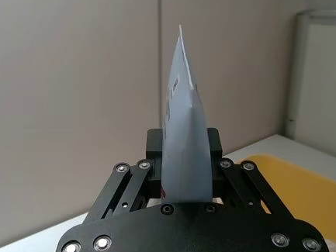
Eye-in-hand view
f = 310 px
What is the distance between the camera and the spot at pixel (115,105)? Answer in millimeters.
546 millimeters
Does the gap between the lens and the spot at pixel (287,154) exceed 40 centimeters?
yep
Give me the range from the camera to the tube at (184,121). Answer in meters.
0.13 meters
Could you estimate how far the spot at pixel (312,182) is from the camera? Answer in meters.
0.51 meters
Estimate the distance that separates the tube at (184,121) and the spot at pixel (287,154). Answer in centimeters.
77 centimeters
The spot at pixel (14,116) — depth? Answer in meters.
0.43 meters
